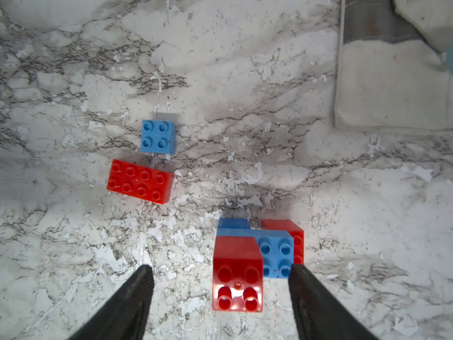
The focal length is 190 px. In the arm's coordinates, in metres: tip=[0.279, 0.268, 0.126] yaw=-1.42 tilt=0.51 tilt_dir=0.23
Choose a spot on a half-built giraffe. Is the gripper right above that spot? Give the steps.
Half-built giraffe: at (237, 258)
Where the gripper would land: (219, 256)
Offset right in the picture ≈ 0.011 m
Offset up in the picture ≈ 0.000 m
Picture right, in the arm's axes = (cos(yaw), sin(yaw)) = (cos(-1.42), sin(-1.42)) = (0.150, -0.989)
Picture up, in the arm's axes = (-sin(yaw), cos(yaw)) = (0.989, 0.150)
Move = offset right × picture right + offset up × picture up = 0.011 × (0.150, -0.989) + 0.000 × (0.989, 0.150) = (0.002, -0.011) m
Goal = tip + move = (0.279, 0.268) + (0.002, -0.011) = (0.281, 0.257) m
Length of the move = √(0.002² + (-0.011)²) = 0.011 m
Lined up (within 0.02 m)? 0.011 < 0.02, so yes
